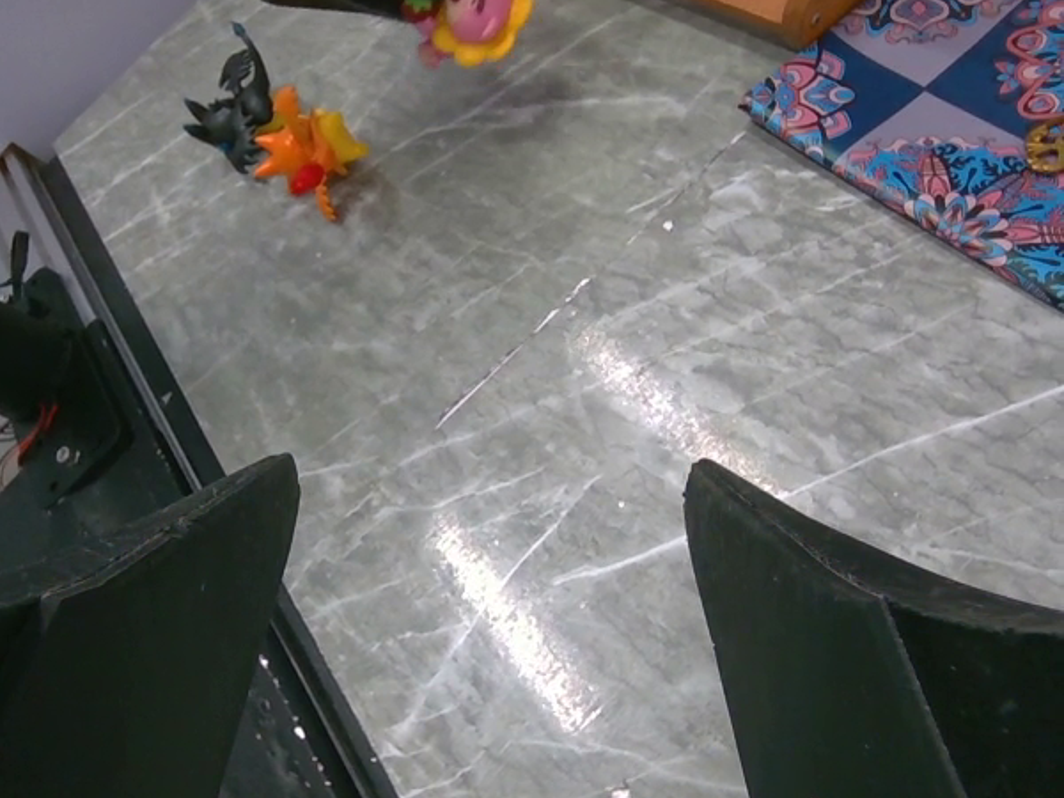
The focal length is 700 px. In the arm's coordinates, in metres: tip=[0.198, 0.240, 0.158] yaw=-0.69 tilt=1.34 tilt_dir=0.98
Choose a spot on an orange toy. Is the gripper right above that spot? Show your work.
Orange toy: at (309, 148)
Spot straight below the gripper: (648, 587)
Offset right in the picture ≈ -0.169 m
Offset up in the picture ≈ 0.256 m
Picture right, in the arm's axes = (cos(yaw), sin(yaw)) = (cos(-0.69), sin(-0.69)) = (0.771, -0.637)
Picture up, in the arm's axes = (-sin(yaw), cos(yaw)) = (0.637, 0.771)
Move = offset right × picture right + offset up × picture up = -0.169 × (0.771, -0.637) + 0.256 × (0.637, 0.771) = (0.033, 0.305) m
New position = tip + move = (0.198, 0.240) + (0.033, 0.305) = (0.231, 0.545) m
Distance to move = √(0.033² + 0.305²) = 0.307 m
Lined up (within 0.02 m)? 0.307 ≥ 0.02, so no
